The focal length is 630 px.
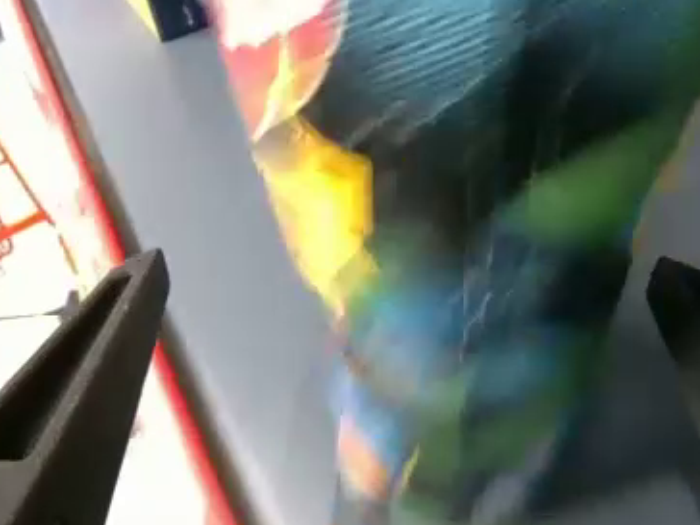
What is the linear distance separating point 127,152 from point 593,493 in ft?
0.839

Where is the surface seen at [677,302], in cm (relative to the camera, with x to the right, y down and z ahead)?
(5.8, 0.7, 10.8)

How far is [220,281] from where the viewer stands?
0.254 metres

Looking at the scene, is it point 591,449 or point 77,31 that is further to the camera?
point 77,31

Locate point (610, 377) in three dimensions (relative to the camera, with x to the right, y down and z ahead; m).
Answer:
(0.089, 0.039, 0.209)

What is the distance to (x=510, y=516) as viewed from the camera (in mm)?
181

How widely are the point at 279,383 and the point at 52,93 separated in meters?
0.226

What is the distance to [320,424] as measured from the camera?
20.8 centimetres

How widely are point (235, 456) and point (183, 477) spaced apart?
0.76 inches

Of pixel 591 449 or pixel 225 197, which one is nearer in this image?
pixel 591 449

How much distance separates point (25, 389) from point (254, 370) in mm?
140

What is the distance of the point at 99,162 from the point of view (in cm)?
31.1

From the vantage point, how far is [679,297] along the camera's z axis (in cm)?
10.7

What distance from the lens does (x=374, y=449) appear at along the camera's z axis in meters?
0.135

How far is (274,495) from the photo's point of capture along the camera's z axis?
0.637ft

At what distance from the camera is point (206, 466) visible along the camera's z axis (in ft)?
0.671

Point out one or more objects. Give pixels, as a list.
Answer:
- can [487, 235]

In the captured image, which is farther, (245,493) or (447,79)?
(245,493)
